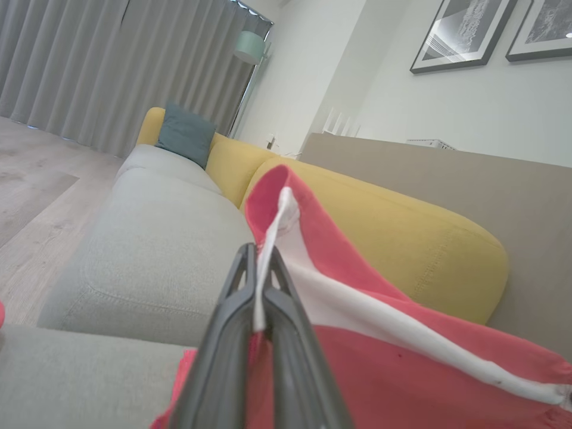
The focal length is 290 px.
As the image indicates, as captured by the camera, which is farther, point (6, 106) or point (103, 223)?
point (6, 106)

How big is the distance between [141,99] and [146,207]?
2.889m

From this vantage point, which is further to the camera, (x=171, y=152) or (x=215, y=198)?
(x=171, y=152)

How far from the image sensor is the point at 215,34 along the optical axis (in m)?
3.248

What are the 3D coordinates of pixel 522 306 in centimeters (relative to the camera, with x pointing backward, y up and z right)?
(-71.0, -21.7, 55.5)

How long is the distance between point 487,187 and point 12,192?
1927 millimetres

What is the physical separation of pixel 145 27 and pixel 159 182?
274.1cm

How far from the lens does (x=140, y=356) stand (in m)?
0.287

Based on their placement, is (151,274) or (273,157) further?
(273,157)

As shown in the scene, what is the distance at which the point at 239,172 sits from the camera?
1.741m

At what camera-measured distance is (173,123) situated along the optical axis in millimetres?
2436

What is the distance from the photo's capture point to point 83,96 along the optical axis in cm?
284.4

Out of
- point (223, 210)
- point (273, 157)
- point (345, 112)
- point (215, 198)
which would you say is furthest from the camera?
point (345, 112)

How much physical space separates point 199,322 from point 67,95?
342.4 cm

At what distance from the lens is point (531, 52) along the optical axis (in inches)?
44.97

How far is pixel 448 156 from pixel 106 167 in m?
2.618

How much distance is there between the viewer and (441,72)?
1.514 meters

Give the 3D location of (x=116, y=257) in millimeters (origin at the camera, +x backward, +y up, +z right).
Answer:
(-485, -76, -300)

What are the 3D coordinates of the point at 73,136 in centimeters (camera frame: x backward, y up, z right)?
(-289.4, 84.0, -226.4)

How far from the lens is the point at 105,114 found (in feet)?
9.775

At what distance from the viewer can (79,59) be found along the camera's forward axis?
2745 mm

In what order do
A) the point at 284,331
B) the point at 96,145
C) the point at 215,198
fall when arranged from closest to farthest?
the point at 284,331
the point at 215,198
the point at 96,145

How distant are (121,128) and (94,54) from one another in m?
0.750
